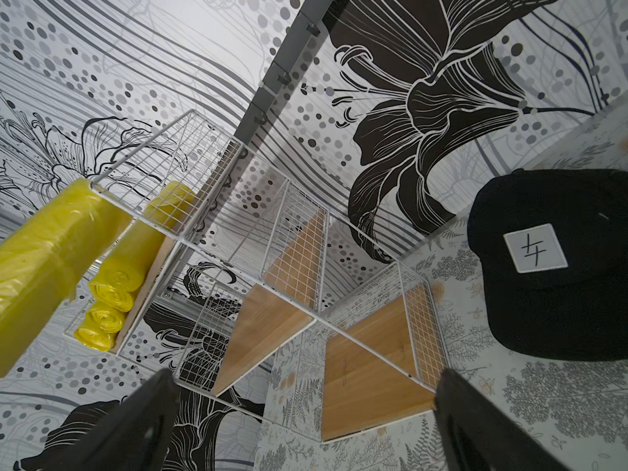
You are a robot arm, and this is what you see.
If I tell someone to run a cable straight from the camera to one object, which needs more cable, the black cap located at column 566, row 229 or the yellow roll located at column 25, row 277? the black cap
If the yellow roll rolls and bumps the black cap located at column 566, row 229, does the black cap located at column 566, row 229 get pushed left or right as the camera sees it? right
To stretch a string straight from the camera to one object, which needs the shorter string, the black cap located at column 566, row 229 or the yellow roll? the yellow roll
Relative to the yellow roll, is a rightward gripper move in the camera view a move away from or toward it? away from
